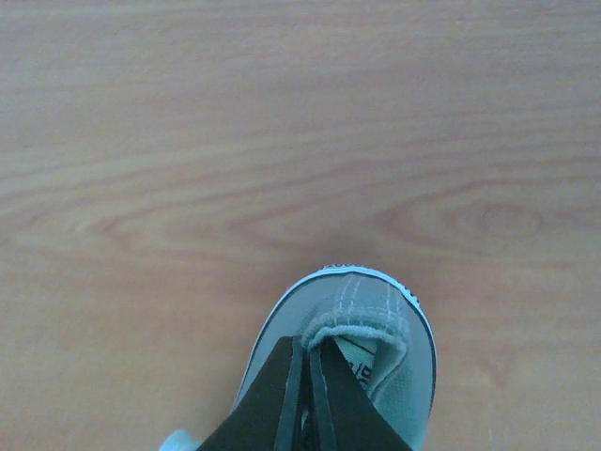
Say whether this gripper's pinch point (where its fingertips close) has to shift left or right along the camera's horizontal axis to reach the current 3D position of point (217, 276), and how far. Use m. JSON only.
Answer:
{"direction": "left", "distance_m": 0.043}

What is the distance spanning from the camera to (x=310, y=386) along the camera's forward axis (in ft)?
0.24

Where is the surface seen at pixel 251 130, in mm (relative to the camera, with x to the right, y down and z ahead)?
(-27, -52, 202)

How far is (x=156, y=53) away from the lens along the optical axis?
0.22 meters

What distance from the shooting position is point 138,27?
0.727 ft

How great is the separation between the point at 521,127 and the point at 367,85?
8.5 centimetres

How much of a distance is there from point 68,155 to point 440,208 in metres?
0.20

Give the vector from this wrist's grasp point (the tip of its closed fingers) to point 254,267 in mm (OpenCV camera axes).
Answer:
(-25, -13, 90)

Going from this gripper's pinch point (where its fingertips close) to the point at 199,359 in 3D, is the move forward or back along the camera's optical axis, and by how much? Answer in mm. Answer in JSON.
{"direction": "forward", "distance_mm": 81}

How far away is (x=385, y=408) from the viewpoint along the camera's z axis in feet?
0.33

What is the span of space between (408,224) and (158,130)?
0.14 metres

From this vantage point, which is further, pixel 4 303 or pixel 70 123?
pixel 70 123

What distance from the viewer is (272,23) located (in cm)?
21.7

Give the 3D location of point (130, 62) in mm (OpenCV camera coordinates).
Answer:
(-101, -96, 216)

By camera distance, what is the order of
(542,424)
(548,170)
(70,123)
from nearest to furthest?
1. (542,424)
2. (548,170)
3. (70,123)

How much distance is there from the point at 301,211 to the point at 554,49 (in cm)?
16.9

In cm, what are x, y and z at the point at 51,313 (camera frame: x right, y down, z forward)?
(-12.7, 4.5, 18.5)

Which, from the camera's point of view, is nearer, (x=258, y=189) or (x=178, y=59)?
(x=258, y=189)

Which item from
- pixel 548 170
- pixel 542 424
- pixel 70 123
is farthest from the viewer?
pixel 70 123

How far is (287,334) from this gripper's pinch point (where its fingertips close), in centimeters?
0.8

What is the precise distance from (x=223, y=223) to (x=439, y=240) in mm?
109

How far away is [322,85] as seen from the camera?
20.6cm

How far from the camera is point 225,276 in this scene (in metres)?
0.18

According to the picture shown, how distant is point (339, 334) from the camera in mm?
86

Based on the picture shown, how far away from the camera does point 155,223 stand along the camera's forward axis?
0.632 ft

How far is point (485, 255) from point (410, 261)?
0.121 ft
